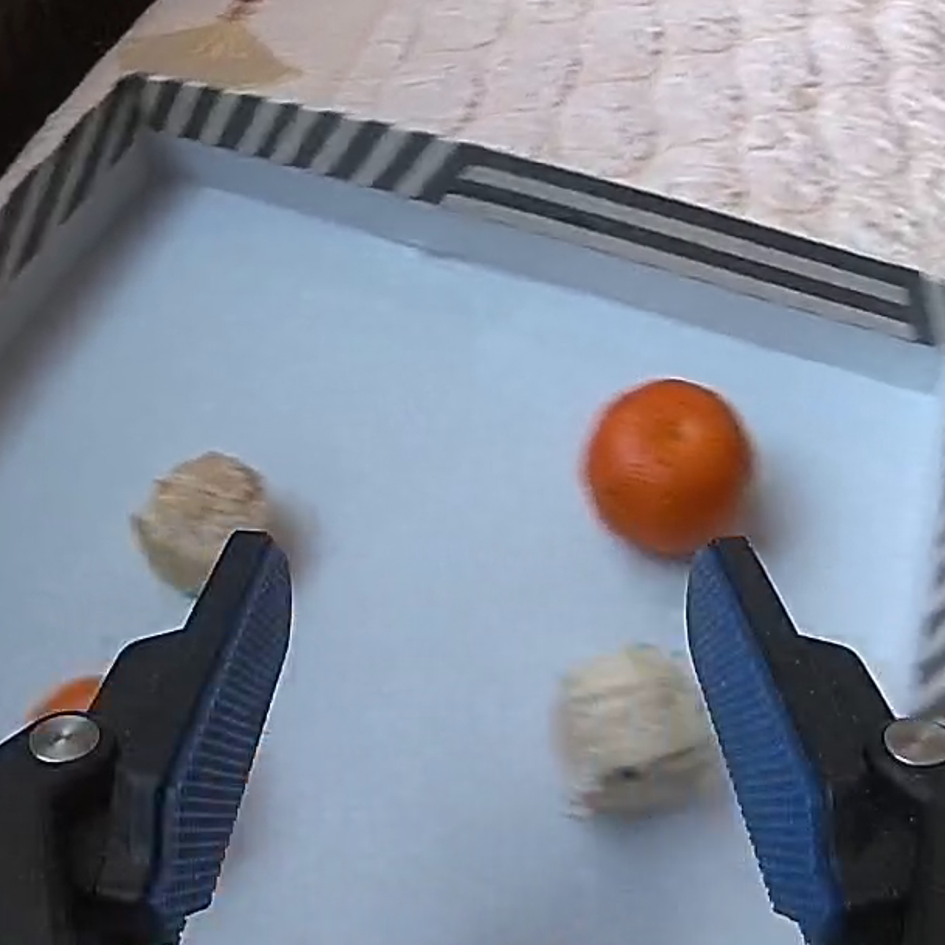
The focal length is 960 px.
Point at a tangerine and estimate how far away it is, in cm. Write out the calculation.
Pixel: (664, 464)
Endpoints: (642, 549), (692, 384)
Size in pixels = √((692 − 642)² + (549 − 384)²) = 172 px
Actual size ≈ 3.3 cm
Depth = focal length × actual size ÷ size in pixels = 960 × 3.3 ÷ 172 = 18.4 cm
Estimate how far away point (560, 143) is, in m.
0.276
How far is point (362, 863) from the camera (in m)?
0.153
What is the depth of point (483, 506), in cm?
20.0
